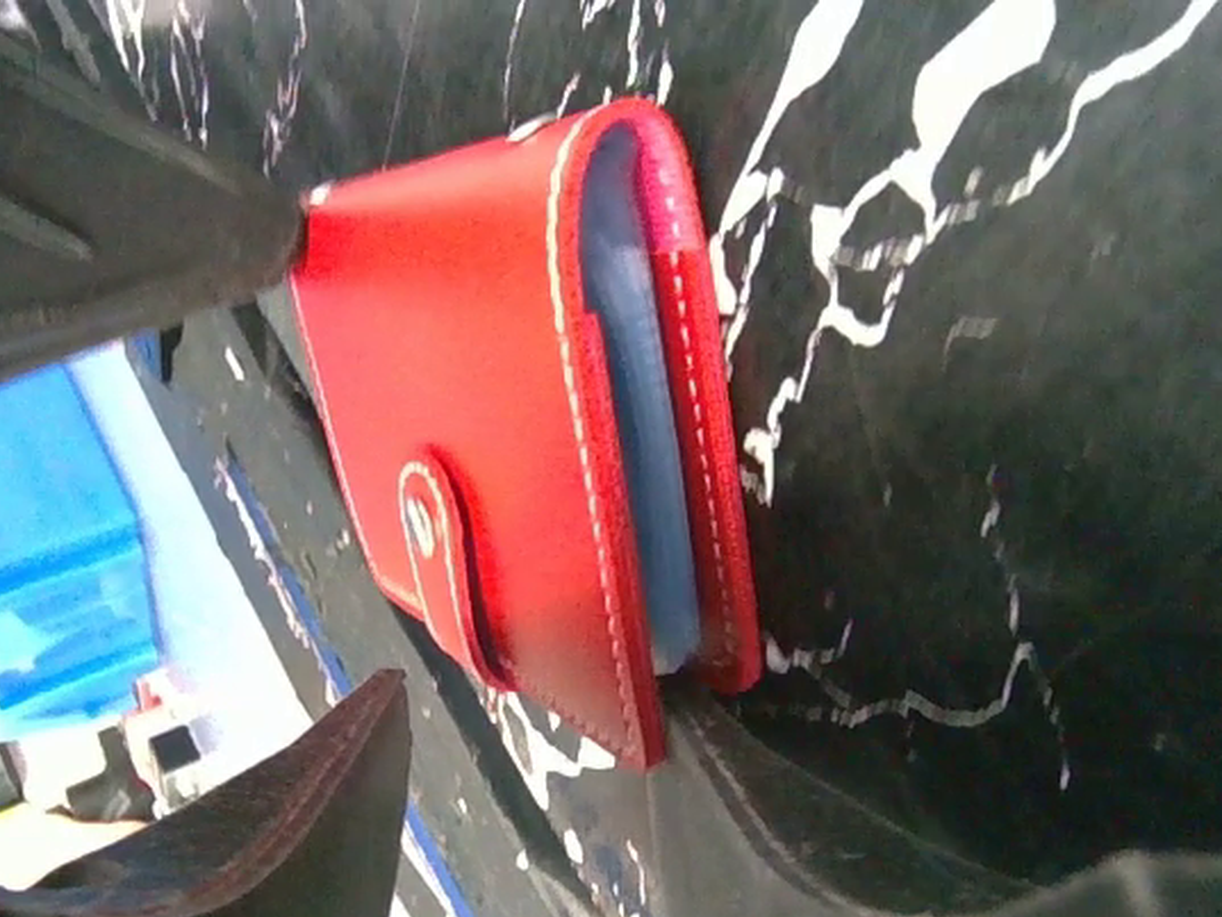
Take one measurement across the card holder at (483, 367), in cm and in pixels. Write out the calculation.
Actual size ≈ 8.3 cm
Opposite edges: (470, 146), (620, 766)
Size in pixels = √((620 − 470)² + (766 − 146)²) = 638 px
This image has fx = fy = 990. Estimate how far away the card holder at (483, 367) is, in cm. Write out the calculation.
Distance from the camera = focal length × actual size ÷ size in pixels = 990 × 8.3 ÷ 638 = 12.9 cm
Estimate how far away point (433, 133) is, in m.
0.153
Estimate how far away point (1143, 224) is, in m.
0.073
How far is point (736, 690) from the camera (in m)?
0.133
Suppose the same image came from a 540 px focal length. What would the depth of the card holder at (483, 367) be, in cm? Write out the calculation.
Distance from the camera = focal length × actual size ÷ size in pixels = 540 × 8.3 ÷ 638 = 7.0 cm
